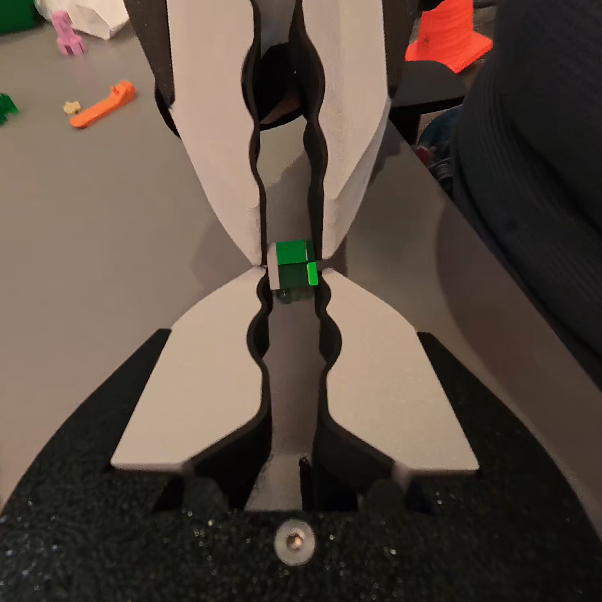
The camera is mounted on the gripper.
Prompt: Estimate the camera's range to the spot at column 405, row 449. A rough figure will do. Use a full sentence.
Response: The estimated depth of the spot at column 405, row 449 from the camera is 0.07 meters.

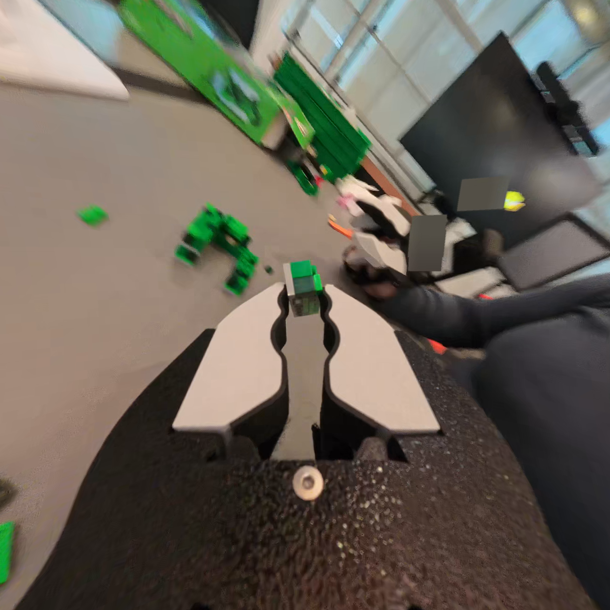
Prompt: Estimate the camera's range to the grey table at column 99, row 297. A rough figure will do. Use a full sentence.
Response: The estimated depth of the grey table at column 99, row 297 from the camera is 0.15 meters.

